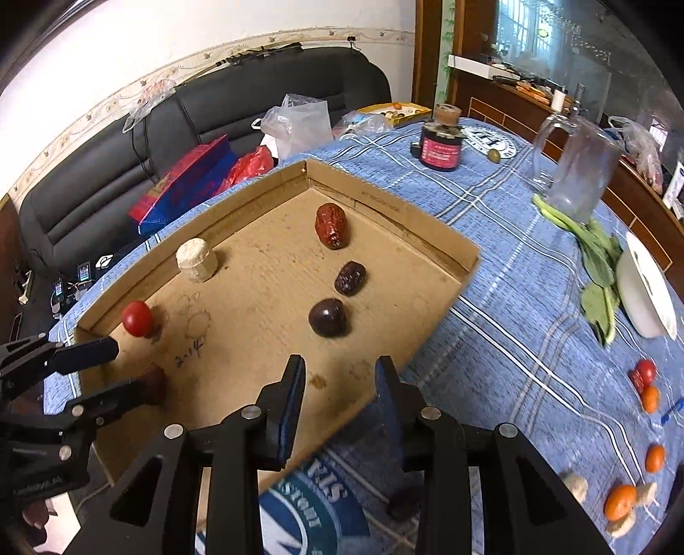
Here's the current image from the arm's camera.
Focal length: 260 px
**Next, the distance between the shallow cardboard tray at [440, 247] and the red tomato at [137, 318]. Report lengths in centimeters. Leave out the unit.**
25.0

**What's the actual width across the smooth dark fruit at [328, 317]? Report lengths in centimeters. Leave out the unit.**
2.5

**What is the depth value of the big red date at [331, 224]? Report lengths in centimeters. Leave out the unit.**
21.0

**Give me the depth of the dark wrinkled date at [351, 278]. Report lengths in centimeters. Leave out the unit.**
18.5

**What's the distance from my viewpoint to the brown date at [153, 383]? Report lengths in centimeters. Leave out the unit.**
14.1

**How far off is the dark wrinkled date at [351, 278] from the brown date at [153, 383]? Report lengths in centimeters. Leave out the unit.**
16.2

